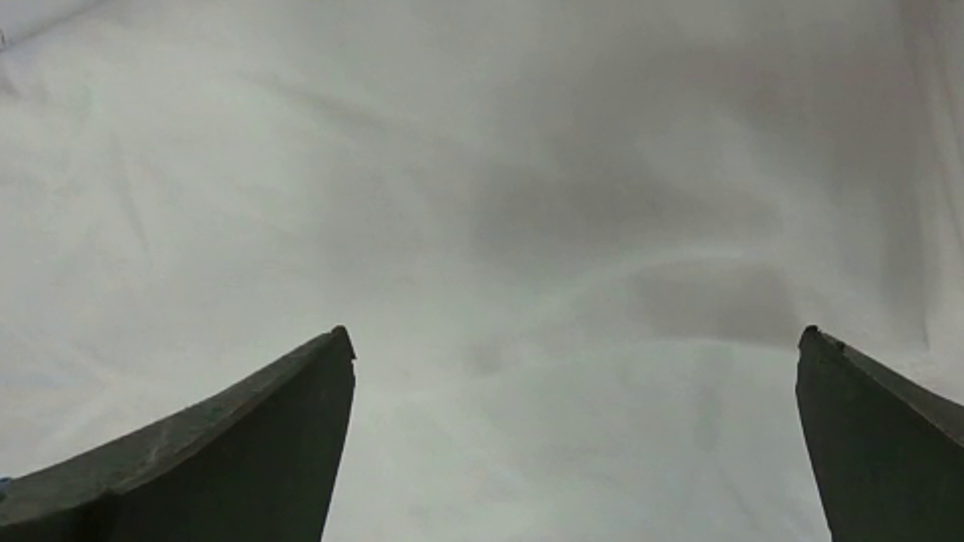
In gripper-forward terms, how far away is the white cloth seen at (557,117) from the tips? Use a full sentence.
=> The forward distance from the fingertips along the gripper's pointing direction to the white cloth seen at (557,117) is 6.2 centimeters.
